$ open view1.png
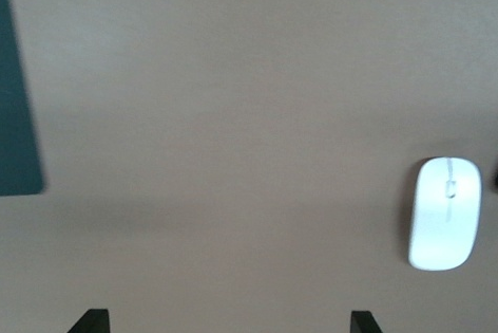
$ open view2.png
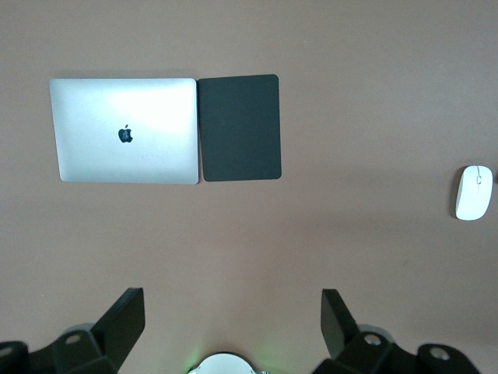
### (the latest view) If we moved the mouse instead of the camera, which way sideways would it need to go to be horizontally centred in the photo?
Left

